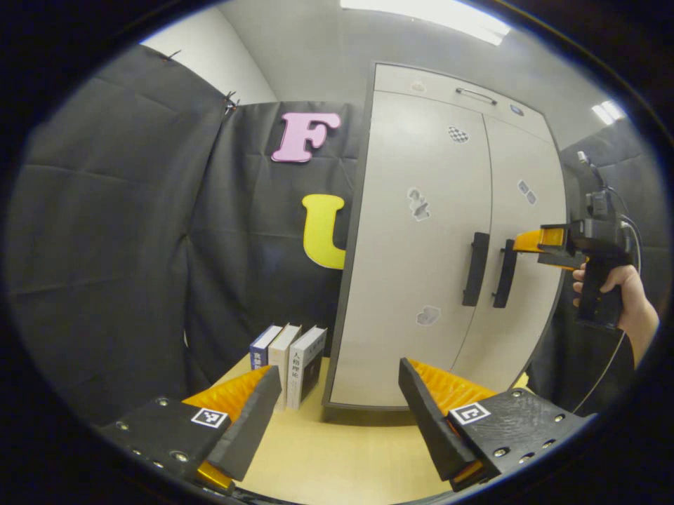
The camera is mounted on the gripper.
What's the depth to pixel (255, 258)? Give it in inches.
Its depth is about 26.5 in.
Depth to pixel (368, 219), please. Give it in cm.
Roughly 23.2 cm.
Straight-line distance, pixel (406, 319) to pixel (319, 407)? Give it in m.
Just about 0.258 m.
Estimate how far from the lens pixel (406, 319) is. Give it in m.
Somewhere near 0.232 m.
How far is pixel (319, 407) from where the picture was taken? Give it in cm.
It's roughly 30.5 cm from the lens.
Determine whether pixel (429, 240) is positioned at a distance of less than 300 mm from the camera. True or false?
True
